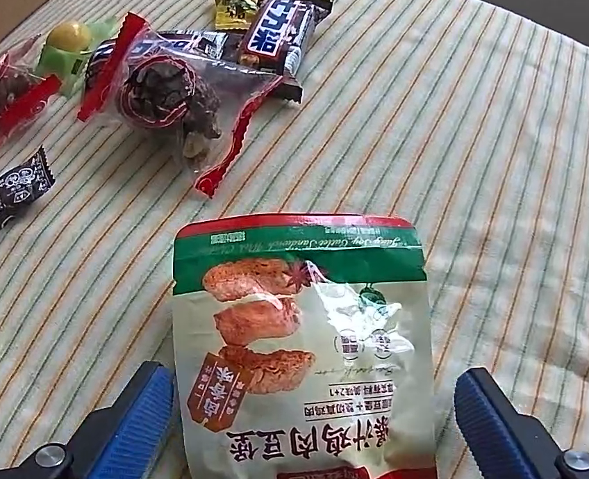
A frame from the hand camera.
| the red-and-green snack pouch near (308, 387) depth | 10.4cm. |
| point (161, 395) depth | 10.7cm. |
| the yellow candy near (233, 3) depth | 21.4cm. |
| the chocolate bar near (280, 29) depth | 18.2cm. |
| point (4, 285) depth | 14.4cm. |
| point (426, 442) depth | 10.1cm. |
